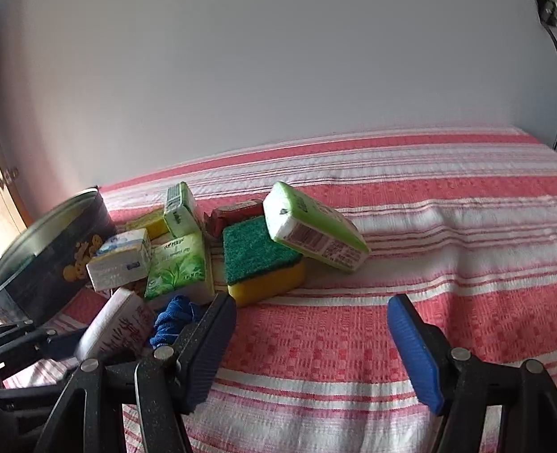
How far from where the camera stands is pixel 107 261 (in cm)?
18.7

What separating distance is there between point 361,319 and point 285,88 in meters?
0.43

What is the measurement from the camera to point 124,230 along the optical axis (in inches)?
14.01

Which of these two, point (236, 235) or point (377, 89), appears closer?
point (236, 235)

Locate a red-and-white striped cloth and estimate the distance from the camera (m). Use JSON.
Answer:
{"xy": [465, 275], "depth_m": 0.149}

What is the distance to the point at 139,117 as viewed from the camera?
544 mm

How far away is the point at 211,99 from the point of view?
19.35 inches

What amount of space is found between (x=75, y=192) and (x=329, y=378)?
37.97 inches

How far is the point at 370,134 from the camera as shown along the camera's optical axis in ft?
1.42

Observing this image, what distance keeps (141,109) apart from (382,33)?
1.702 feet

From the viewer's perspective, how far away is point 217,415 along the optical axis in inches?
4.72

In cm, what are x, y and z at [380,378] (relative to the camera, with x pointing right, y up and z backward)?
(4.9, -7.7, -11.7)

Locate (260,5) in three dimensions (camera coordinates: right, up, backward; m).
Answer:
(-0.045, 0.385, -0.366)

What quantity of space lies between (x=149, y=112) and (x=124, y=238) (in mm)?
425

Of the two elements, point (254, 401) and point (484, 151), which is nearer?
point (254, 401)

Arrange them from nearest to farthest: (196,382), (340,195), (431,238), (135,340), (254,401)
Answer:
(196,382) → (254,401) → (135,340) → (431,238) → (340,195)

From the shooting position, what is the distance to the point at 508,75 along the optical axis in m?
0.31

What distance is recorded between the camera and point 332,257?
0.567 ft
